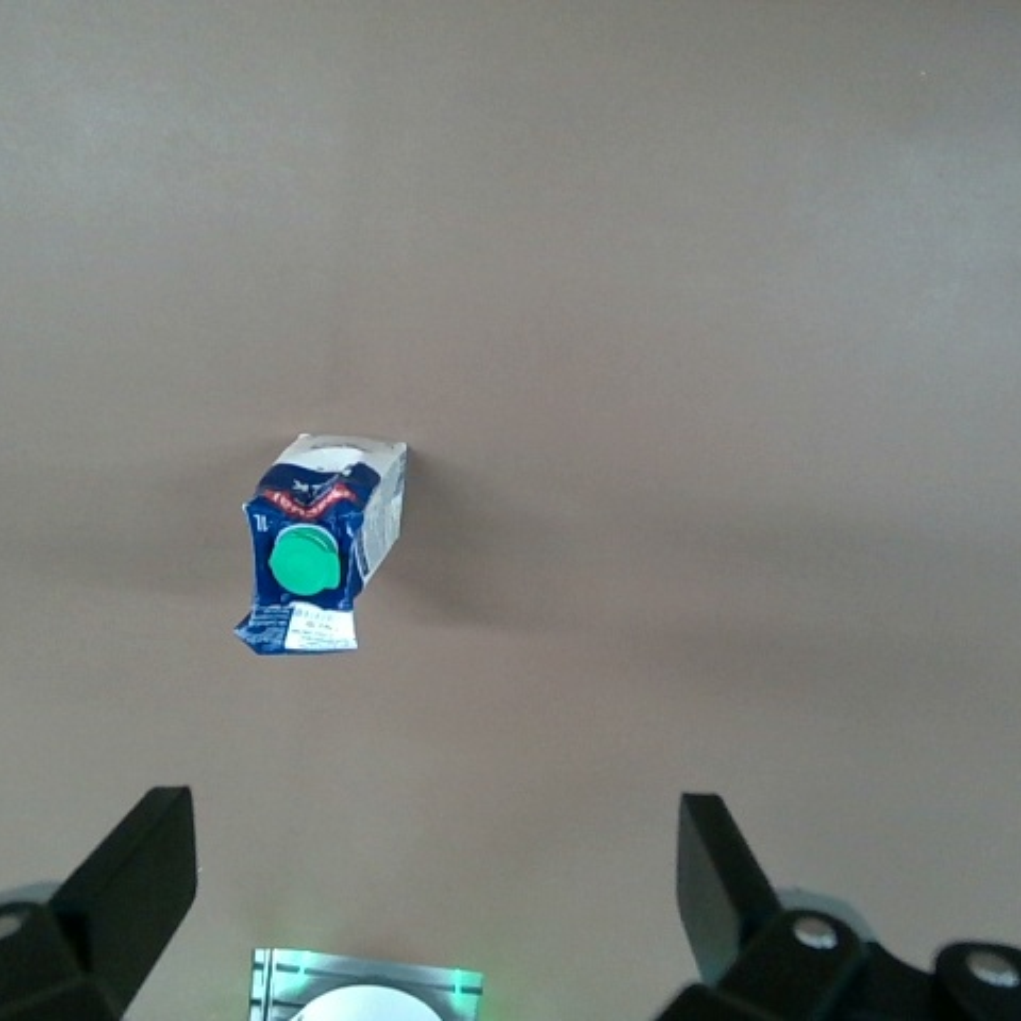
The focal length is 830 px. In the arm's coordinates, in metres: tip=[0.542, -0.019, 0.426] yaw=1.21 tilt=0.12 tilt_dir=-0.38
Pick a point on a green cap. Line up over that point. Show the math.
Green cap: at (307, 564)
Where the gripper would land: (478, 456)
Offset right in the image ≈ -0.079 m
Offset up in the image ≈ -0.019 m
Image right, in the arm's axes = (cos(yaw), sin(yaw)) = (cos(1.21), sin(1.21)) = (0.353, 0.936)
Image up, in the arm's axes = (-sin(yaw), cos(yaw)) = (-0.936, 0.353)
Move = offset right * image right + offset up * image up = -0.079 * (0.353, 0.936) + (-0.019) * (-0.936, 0.353) = (-0.010, -0.081) m
Goal = tip + move = (0.542, -0.019) + (-0.010, -0.081) = (0.532, -0.100) m
Length of the move = sqrt((-0.010)^2 + (-0.081)^2) = 0.082 m
Lined up before moving (within 0.02 m)? 0.082 >= 0.02, so no
